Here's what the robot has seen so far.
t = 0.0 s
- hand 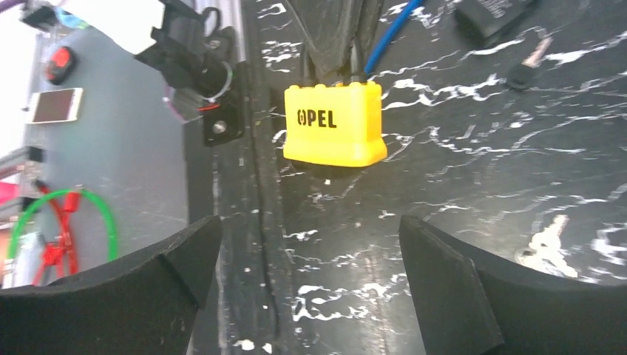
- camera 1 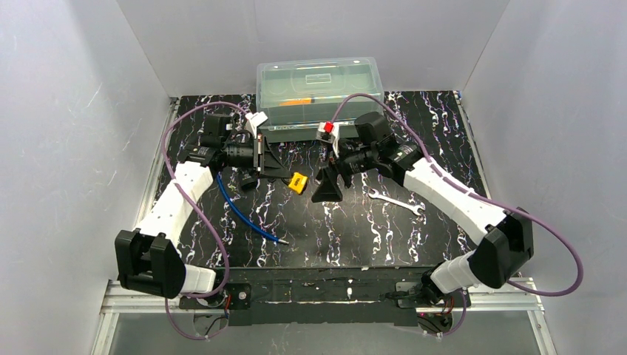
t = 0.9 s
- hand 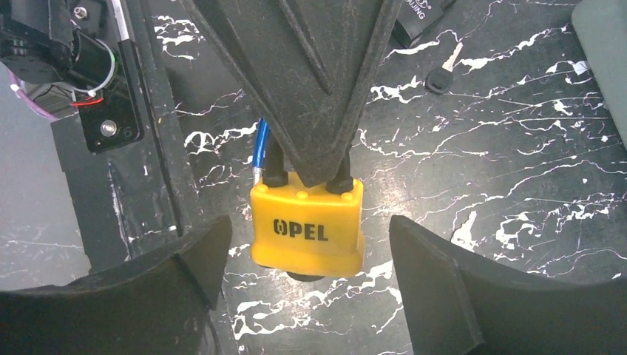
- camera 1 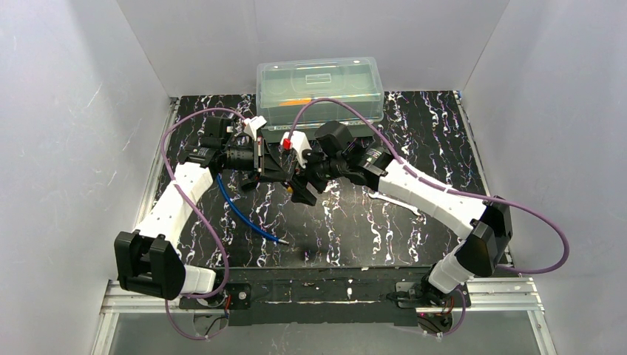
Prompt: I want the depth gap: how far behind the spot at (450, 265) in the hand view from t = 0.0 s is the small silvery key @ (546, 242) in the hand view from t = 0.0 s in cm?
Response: 20.4 cm.

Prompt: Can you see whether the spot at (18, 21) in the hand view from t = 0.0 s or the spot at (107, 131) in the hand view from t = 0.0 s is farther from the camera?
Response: The spot at (18, 21) in the hand view from t = 0.0 s.

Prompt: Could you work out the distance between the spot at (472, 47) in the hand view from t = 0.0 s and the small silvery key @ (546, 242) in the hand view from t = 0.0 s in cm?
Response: 22.3 cm.

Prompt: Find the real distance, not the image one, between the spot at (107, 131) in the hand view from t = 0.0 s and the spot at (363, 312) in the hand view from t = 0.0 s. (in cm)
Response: 55.9 cm.

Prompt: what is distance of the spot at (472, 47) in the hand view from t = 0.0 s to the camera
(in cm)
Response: 36.4 cm.

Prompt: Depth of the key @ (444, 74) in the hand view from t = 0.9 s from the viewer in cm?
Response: 34.8 cm.

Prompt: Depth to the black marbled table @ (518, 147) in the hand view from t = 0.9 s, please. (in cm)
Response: 34.2 cm.

